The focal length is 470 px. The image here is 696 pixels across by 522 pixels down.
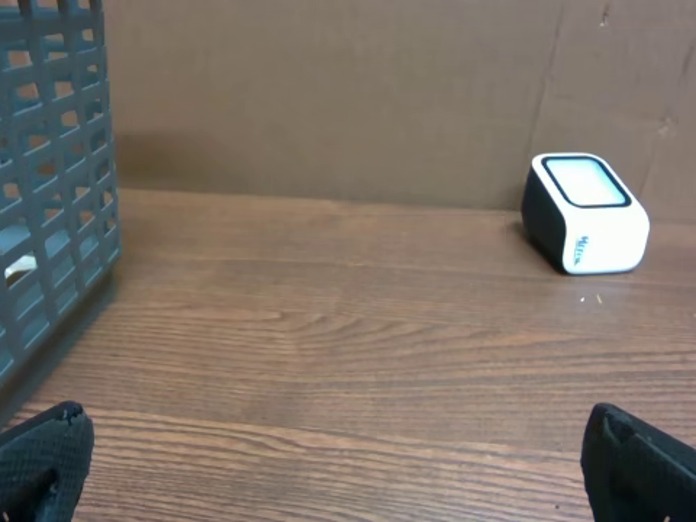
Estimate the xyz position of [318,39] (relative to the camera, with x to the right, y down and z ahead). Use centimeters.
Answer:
(-3.5, -26.1, 55.4)

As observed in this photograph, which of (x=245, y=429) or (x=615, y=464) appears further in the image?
(x=245, y=429)

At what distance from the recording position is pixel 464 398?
1.088ft

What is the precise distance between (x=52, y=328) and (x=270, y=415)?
0.525 ft

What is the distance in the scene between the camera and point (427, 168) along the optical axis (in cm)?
61.1

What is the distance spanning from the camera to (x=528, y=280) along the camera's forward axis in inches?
18.59

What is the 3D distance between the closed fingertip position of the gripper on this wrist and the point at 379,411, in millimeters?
233

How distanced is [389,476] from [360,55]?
464 mm

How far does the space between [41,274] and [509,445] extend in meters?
0.315

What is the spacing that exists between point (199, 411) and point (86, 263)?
0.145 m

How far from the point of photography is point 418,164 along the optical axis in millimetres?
610

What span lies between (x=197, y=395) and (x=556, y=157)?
43.9 cm

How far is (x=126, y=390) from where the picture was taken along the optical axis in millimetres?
322

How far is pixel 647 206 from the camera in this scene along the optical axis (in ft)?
1.981

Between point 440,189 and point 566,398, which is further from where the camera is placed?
point 440,189

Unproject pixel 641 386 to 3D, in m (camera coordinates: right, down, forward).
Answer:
(0.214, 0.091, 0.348)

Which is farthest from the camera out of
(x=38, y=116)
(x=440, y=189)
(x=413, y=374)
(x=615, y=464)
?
(x=440, y=189)

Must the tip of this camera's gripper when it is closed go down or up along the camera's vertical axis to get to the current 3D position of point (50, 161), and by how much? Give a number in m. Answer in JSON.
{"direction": "up", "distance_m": 0.097}

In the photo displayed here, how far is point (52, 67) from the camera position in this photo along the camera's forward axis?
0.276 m

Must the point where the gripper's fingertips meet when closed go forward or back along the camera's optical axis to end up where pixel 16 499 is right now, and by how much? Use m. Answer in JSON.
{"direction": "back", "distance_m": 0.024}

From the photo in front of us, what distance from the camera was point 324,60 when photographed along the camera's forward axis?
564 mm

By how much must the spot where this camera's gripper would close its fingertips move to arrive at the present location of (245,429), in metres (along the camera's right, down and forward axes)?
(-0.061, 0.074, 0.202)

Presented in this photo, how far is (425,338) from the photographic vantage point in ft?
1.267

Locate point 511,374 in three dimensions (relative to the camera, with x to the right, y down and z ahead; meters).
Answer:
(0.121, 0.084, 0.353)

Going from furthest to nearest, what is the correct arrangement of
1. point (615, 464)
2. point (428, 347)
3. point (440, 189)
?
point (440, 189), point (428, 347), point (615, 464)

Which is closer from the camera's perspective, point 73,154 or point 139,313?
point 73,154

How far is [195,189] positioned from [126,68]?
17.5cm
